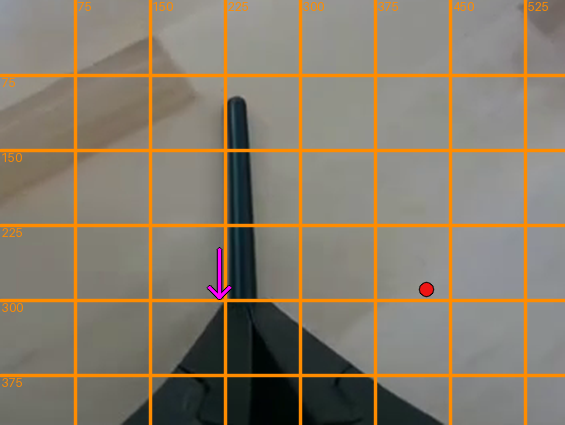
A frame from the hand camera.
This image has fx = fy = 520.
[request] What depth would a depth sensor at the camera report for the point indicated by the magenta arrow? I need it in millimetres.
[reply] 106 millimeters.
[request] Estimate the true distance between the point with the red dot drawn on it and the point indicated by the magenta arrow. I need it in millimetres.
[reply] 45 millimeters.
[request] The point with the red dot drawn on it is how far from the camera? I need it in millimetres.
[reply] 117 millimeters.
